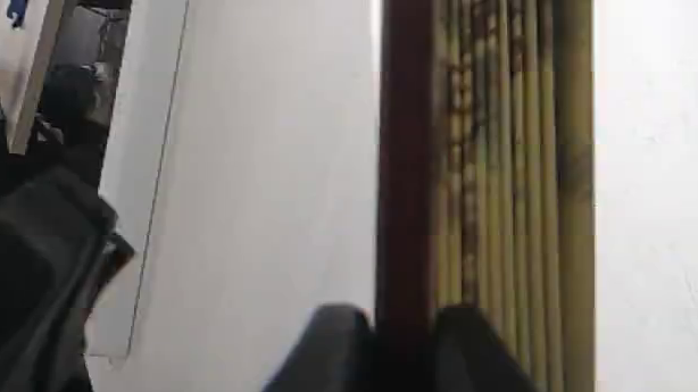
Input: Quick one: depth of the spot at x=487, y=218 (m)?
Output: 0.148 m
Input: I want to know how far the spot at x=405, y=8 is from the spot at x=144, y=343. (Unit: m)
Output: 0.733 m
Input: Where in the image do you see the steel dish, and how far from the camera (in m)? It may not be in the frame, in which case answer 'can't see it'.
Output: can't see it
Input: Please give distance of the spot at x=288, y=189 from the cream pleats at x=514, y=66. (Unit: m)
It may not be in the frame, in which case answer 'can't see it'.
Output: 0.435 m
